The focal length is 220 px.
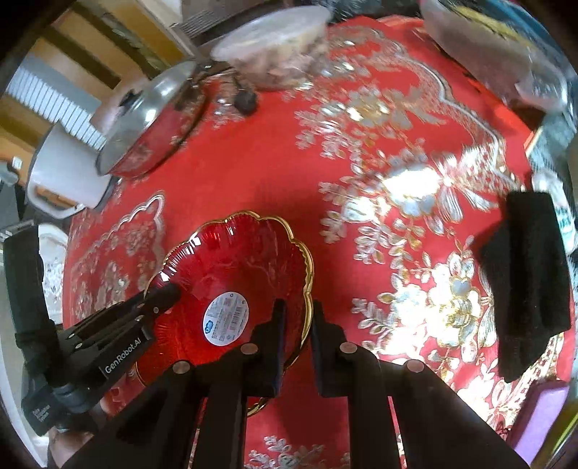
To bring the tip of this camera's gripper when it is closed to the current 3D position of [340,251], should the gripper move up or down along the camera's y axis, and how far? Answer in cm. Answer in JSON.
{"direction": "up", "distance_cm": 3.4}

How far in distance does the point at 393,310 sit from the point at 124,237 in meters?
0.398

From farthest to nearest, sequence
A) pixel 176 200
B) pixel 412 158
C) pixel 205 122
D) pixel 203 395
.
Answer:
pixel 205 122 > pixel 176 200 > pixel 412 158 > pixel 203 395

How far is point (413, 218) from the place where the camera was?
16.0 cm

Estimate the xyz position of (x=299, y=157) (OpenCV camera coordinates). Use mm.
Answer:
(4, -91, 211)

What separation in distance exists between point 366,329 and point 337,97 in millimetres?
247

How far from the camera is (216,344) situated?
0.484ft

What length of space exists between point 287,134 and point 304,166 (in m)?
0.054

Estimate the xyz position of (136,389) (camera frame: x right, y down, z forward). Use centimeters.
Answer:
(-24.0, 21.3, 22.0)

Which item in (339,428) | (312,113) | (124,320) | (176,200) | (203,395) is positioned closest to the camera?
(203,395)

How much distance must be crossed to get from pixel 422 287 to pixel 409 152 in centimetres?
12.1

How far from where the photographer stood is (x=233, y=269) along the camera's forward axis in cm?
16.9

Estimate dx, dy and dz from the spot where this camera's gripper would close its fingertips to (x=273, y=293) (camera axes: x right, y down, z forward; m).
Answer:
(-0.016, -0.006, 0.017)

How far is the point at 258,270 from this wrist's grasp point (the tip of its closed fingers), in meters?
0.045

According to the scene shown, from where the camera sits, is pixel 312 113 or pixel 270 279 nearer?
pixel 270 279

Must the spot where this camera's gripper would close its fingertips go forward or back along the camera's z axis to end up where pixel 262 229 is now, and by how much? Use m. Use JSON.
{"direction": "forward", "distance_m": 0.027}

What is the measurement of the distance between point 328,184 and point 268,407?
0.208 metres

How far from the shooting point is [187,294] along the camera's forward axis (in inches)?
6.72

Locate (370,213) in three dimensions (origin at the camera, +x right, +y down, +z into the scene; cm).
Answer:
(6.1, -2.8, 17.3)

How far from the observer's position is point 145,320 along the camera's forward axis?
0.108m

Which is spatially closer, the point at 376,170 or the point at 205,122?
the point at 376,170

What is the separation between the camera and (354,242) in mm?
173

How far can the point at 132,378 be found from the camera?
22.6 cm

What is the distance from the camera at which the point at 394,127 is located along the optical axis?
0.601 feet

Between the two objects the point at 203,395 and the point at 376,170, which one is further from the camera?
the point at 376,170

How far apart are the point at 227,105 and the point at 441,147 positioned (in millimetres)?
300

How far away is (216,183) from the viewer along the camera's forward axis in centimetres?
24.2
